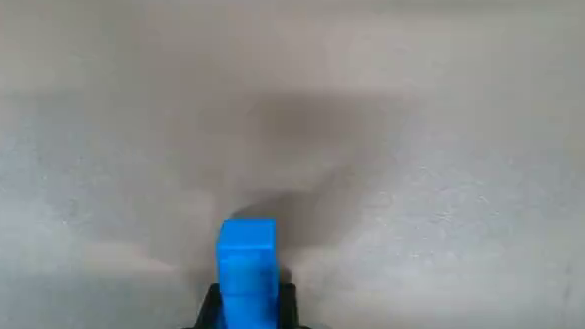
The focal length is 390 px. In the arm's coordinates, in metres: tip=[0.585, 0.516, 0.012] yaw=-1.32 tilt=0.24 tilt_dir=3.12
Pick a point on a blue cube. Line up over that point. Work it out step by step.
Blue cube: at (246, 267)
Where the gripper would land: (255, 300)
Error right in the picture ≈ 0.000 m
Error up in the picture ≈ 0.028 m
Picture right, in the arm's axes = (cos(yaw), sin(yaw)) = (cos(-1.32), sin(-1.32)) = (0.248, -0.969)
Picture up, in the arm's axes = (-sin(yaw), cos(yaw)) = (0.969, 0.248)
Move = error right · picture right + error up · picture up = 0.000 · (0.248, -0.969) + 0.028 · (0.969, 0.248) = (0.027, 0.007) m
Target = tip + move = (0.585, 0.516) + (0.027, 0.007) = (0.612, 0.523) m
Length of the move = √(0.027² + 0.007²) = 0.028 m
Already lined up (within 0.02 m)? 0.028 ≥ 0.02, so no
